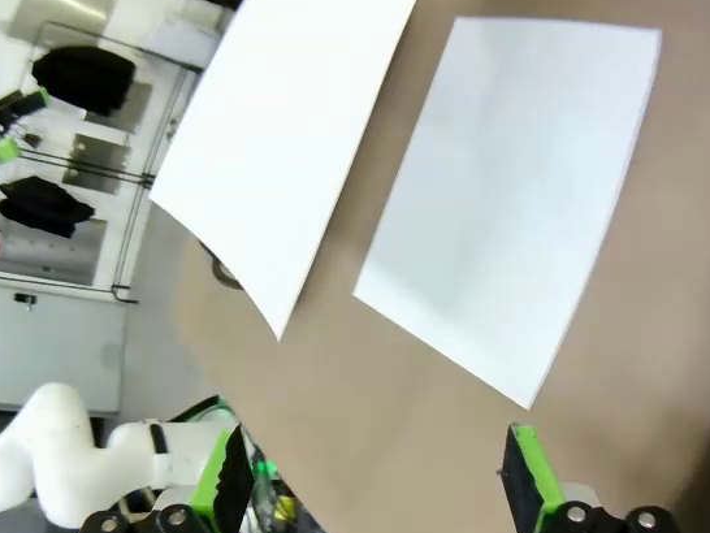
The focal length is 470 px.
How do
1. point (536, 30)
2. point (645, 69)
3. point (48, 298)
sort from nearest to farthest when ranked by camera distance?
1. point (645, 69)
2. point (536, 30)
3. point (48, 298)

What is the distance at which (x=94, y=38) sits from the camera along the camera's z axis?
2994mm

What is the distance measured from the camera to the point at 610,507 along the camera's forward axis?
241 millimetres

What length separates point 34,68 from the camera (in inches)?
104.62

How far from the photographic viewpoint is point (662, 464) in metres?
0.22

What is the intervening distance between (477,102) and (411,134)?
3.00 inches

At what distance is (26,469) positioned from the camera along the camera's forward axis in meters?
0.55

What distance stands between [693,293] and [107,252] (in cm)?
429.6

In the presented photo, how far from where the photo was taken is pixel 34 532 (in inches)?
110.00

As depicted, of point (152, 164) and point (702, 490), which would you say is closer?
point (702, 490)

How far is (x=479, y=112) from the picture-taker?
0.38 metres

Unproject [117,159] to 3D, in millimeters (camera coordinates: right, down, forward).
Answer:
(-1984, -916, 3527)

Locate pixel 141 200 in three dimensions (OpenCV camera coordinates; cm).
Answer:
(-187.4, -59.2, 381.1)

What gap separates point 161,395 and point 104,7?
304.9 cm

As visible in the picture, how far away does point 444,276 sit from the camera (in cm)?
37.8

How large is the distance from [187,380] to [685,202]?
2.94 m

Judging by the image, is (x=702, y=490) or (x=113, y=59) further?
(x=113, y=59)

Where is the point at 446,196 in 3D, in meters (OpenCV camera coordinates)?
(0.077, -0.060, 0.391)

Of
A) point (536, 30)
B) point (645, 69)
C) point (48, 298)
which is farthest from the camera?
point (48, 298)

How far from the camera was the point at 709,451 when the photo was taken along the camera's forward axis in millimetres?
203

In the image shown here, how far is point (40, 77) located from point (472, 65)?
355.2cm

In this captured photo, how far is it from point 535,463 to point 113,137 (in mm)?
4062
